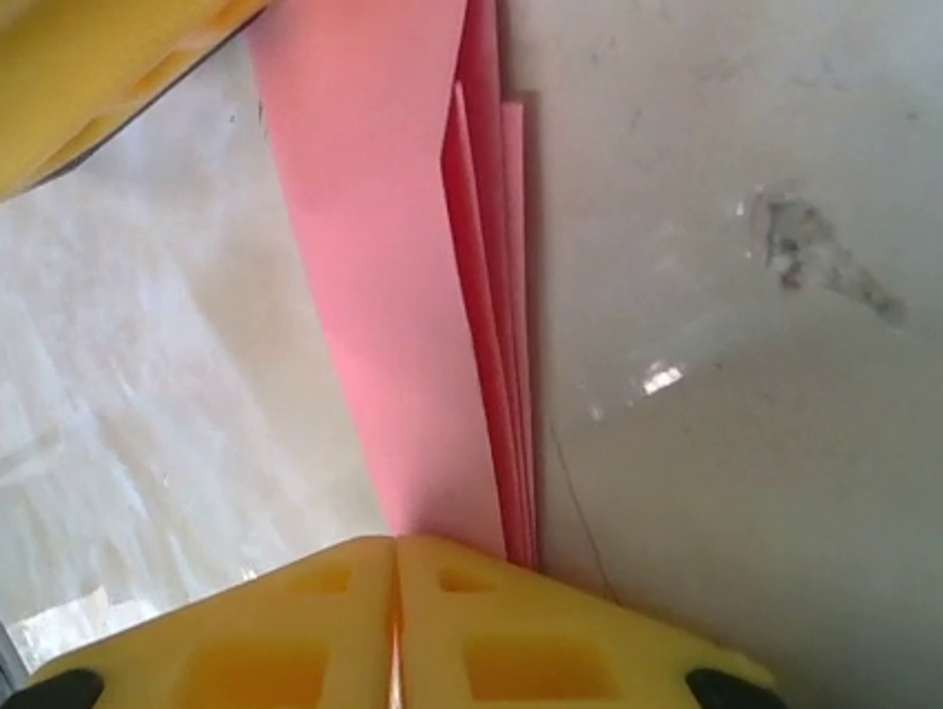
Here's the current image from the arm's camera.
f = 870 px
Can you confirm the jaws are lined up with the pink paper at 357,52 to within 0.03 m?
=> No
